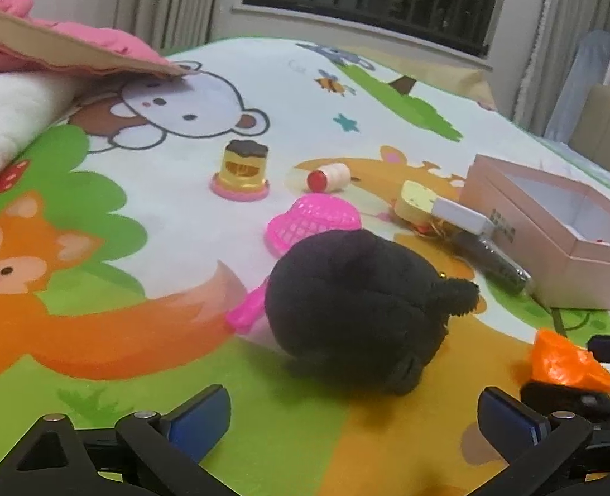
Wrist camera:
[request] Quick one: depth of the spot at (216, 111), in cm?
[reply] 49.7 centimeters.
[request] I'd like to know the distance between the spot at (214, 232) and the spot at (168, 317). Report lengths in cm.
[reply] 10.3 centimeters.
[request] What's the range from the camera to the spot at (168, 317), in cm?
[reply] 22.2 centimeters.
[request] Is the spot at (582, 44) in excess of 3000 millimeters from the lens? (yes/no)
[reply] No.
